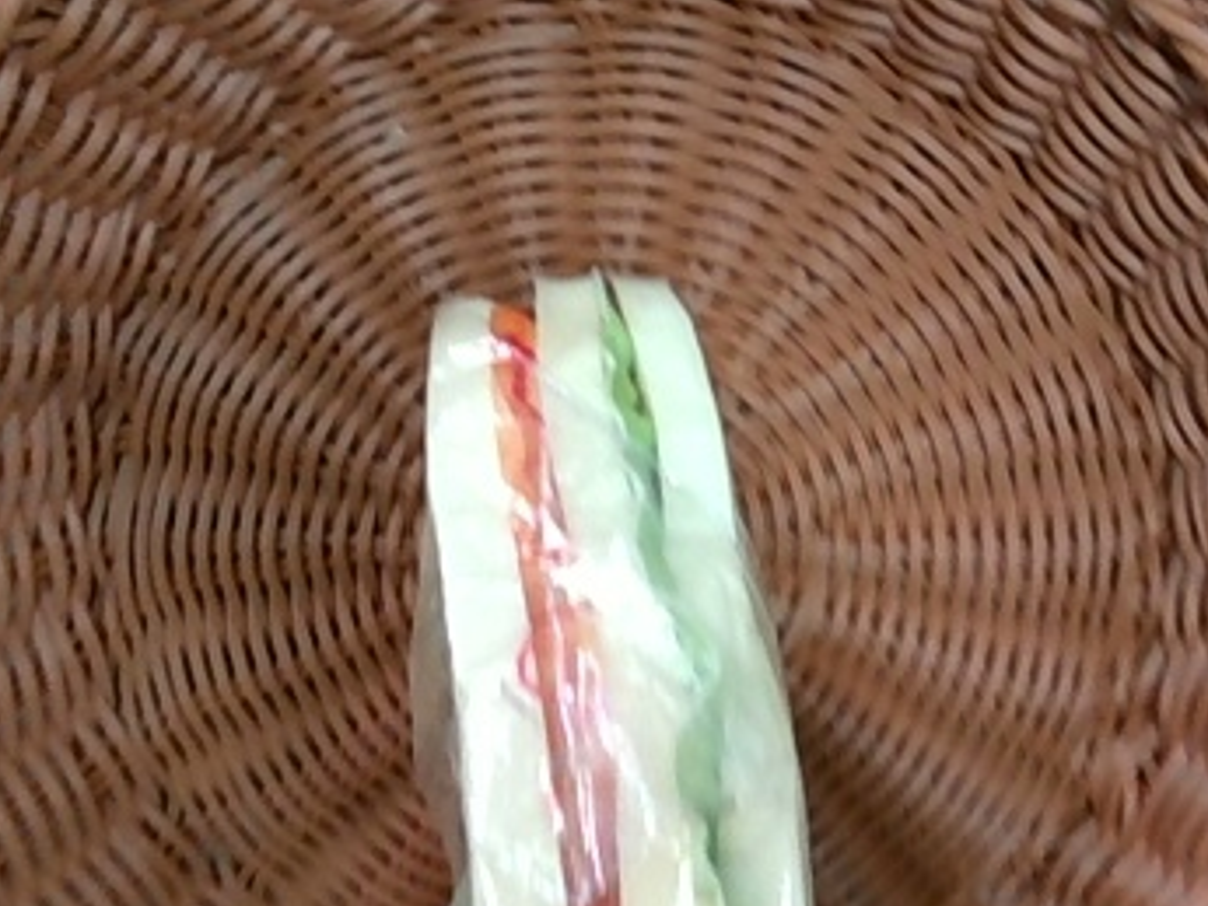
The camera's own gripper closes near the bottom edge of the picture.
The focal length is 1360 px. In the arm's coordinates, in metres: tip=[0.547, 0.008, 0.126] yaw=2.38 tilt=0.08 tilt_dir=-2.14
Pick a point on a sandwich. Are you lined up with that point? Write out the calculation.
Sandwich: at (614, 746)
Where the gripper would land: (661, 820)
Offset right in the picture ≈ -0.007 m
Offset up in the picture ≈ 0.009 m
Picture right, in the arm's axes = (cos(yaw), sin(yaw)) = (cos(2.38), sin(2.38)) = (-0.724, 0.690)
Picture up, in the arm's axes = (-sin(yaw), cos(yaw)) = (-0.690, -0.724)
Move = offset right · picture right + offset up · picture up = -0.007 · (-0.724, 0.690) + 0.009 · (-0.690, -0.724) = (-0.001, -0.011) m
Goal = tip + move = (0.547, 0.008) + (-0.001, -0.011) = (0.546, -0.003) m
Distance to move = √((-0.001)² + (-0.011)²) = 0.011 m
Lined up (within 0.02 m)? 0.011 < 0.02, so yes
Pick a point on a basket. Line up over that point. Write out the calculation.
Basket: at (1087, 131)
Where the gripper would land: (661, 820)
Offset right in the picture ≈ 0.076 m
Offset up in the picture ≈ 0.106 m
Picture right, in the arm's axes = (cos(yaw), sin(yaw)) = (cos(2.38), sin(2.38)) = (-0.724, 0.690)
Picture up, in the arm's axes = (-sin(yaw), cos(yaw)) = (-0.690, -0.724)
Move = offset right · picture right + offset up · picture up = 0.076 · (-0.724, 0.690) + 0.106 · (-0.690, -0.724) = (-0.128, -0.024) m
Goal = tip + move = (0.547, 0.008) + (-0.128, -0.024) = (0.419, -0.016) m
Distance to move = √((-0.128)² + (-0.024)²) = 0.130 m
Already lined up (within 0.02 m)? 0.130 ≥ 0.02, so no
